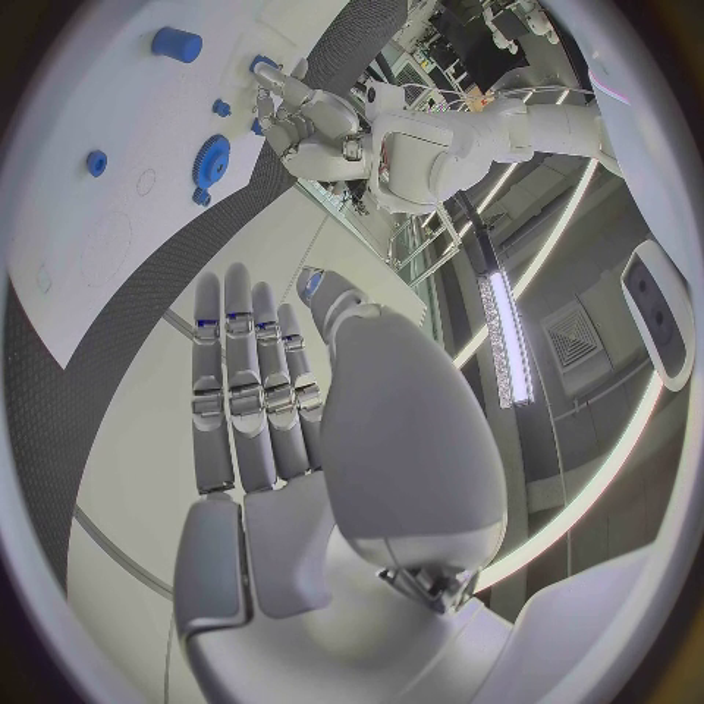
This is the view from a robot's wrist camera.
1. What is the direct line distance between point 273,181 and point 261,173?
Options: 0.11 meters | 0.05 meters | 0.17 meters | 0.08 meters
0.11 meters
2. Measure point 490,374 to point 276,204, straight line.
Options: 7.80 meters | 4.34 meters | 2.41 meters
2.41 meters
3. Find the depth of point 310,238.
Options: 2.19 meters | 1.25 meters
1.25 meters
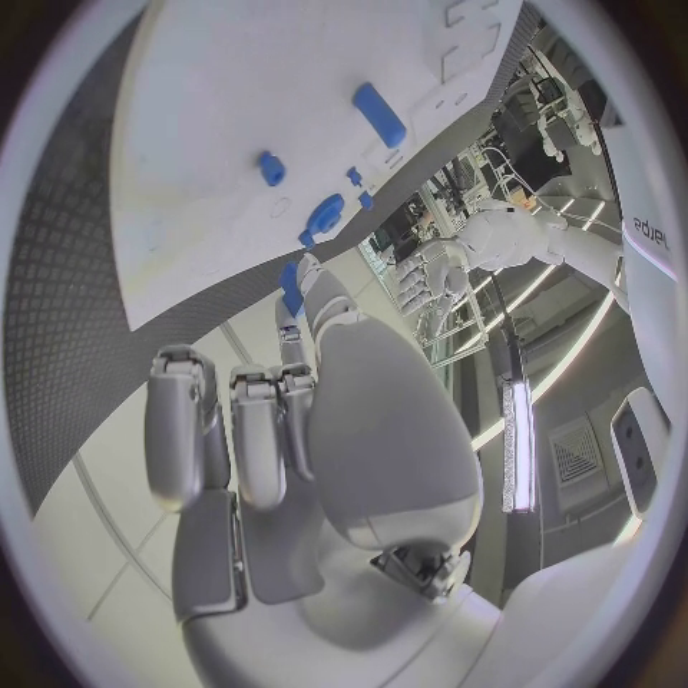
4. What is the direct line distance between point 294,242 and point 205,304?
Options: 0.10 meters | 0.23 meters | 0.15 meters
0.15 meters
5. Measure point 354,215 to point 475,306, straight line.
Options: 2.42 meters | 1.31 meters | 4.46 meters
1.31 meters
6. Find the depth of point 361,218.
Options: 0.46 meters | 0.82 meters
0.46 meters
